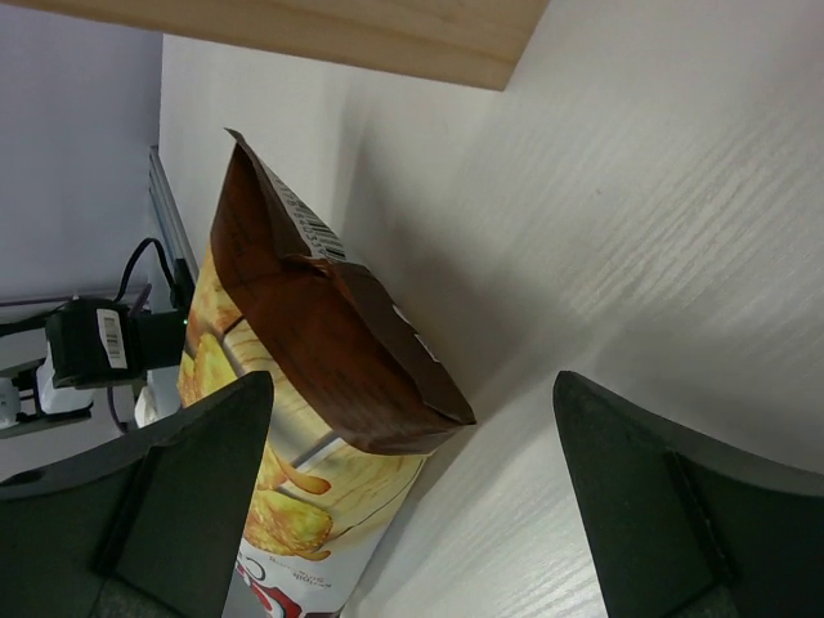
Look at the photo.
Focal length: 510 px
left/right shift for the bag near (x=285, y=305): left by 0.049 metres
